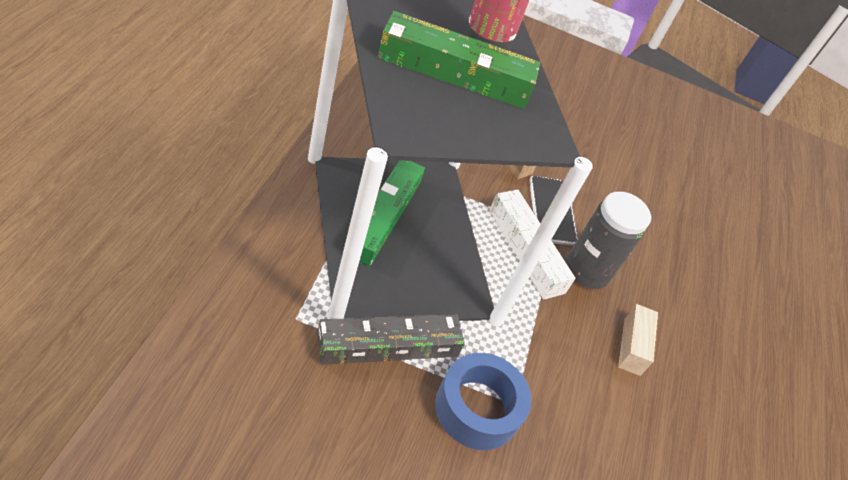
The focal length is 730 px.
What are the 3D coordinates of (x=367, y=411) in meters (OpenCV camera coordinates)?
(-0.072, 0.218, 0.932)

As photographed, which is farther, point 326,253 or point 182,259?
point 182,259

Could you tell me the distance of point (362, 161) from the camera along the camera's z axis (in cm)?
120.3

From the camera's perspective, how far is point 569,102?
1451 mm

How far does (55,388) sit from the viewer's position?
5.311 feet

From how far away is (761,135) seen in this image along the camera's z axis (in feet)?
5.039

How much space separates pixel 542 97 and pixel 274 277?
1.445 feet

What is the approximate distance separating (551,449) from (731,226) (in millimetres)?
614

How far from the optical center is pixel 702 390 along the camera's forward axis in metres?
1.077

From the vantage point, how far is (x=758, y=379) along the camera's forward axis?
1.115 meters

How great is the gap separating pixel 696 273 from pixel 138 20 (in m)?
2.035

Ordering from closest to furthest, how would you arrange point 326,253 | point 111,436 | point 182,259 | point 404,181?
point 111,436 < point 326,253 < point 404,181 < point 182,259

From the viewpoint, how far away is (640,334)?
3.490 feet

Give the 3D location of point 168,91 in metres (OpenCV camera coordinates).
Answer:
(-0.794, -0.462, 2.283)

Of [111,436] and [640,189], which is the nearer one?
[111,436]

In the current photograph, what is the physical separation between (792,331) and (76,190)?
1.736 metres

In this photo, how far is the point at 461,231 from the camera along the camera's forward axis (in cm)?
115.6
